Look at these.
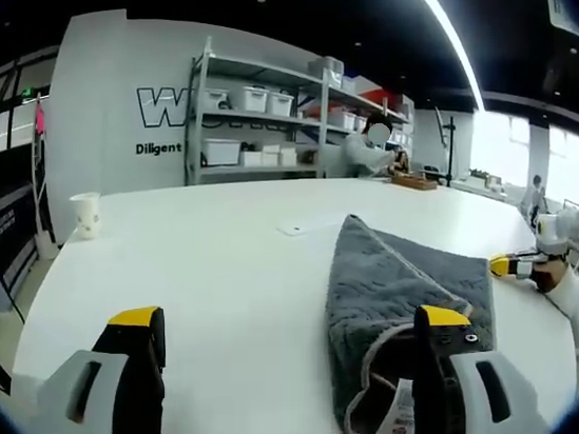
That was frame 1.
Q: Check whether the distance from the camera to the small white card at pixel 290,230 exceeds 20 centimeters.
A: yep
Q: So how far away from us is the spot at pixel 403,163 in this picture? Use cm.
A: 142.2 centimeters
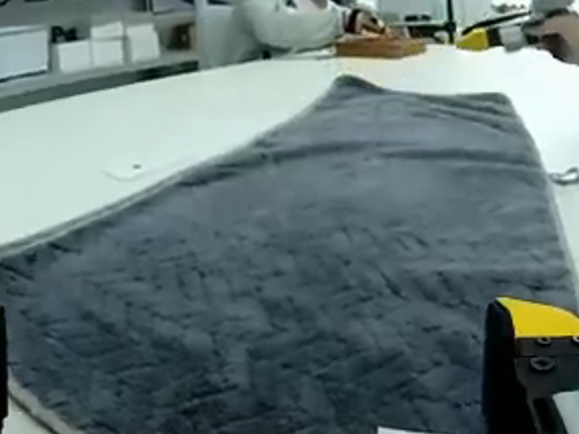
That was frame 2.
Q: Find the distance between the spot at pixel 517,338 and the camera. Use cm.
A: 8.9 centimeters
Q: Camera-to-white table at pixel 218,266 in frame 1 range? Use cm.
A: 30.2 centimeters
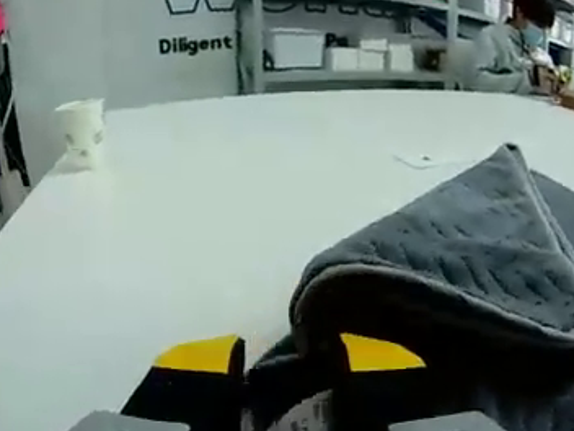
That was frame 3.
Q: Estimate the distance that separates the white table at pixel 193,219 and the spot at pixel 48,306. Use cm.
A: 14.0 centimeters
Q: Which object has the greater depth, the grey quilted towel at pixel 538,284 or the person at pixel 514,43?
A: the person
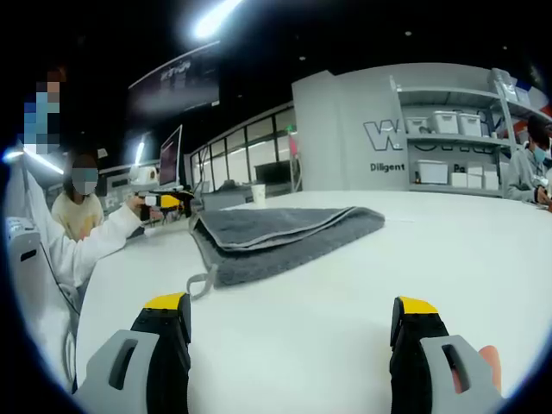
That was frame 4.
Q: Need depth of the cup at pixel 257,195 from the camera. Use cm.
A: 86.3 centimeters
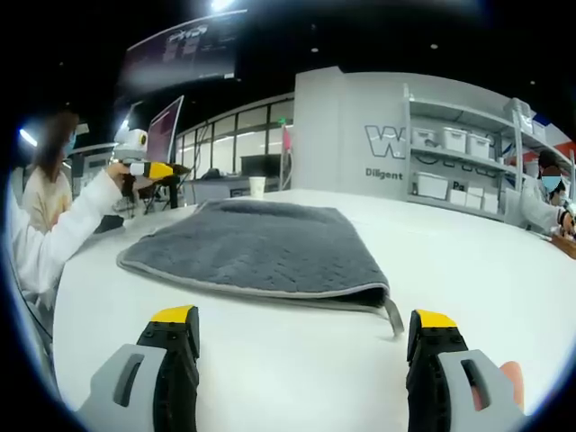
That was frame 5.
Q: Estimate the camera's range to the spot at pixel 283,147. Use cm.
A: 265.7 centimeters
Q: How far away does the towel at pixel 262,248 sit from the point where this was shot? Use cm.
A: 25.4 centimeters
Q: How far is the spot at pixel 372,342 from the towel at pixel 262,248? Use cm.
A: 18.2 centimeters
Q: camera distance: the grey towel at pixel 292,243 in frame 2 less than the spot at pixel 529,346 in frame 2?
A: nope
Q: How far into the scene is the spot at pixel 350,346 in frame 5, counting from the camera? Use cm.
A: 11.4 centimeters
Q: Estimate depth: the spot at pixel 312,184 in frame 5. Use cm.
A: 283.7 centimeters
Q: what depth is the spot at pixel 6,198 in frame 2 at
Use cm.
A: 36.3 centimeters
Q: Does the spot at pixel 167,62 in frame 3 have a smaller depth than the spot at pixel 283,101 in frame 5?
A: yep
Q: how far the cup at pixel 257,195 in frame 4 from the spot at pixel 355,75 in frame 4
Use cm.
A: 273.9 centimeters
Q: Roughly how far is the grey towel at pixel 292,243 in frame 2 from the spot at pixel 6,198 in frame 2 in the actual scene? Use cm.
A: 29.8 centimeters
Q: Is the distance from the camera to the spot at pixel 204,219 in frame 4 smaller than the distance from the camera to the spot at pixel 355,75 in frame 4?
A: yep
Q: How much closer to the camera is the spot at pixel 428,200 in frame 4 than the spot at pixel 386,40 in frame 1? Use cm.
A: 172.7 centimeters
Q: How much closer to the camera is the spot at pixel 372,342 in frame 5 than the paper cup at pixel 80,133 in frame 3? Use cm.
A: 24.7 centimeters
